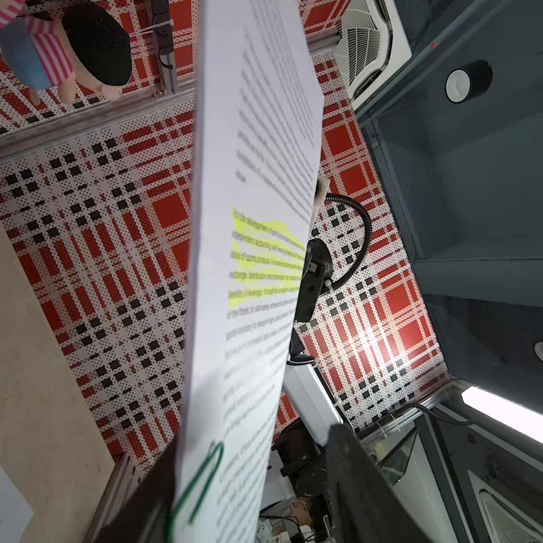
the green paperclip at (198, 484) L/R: Left.
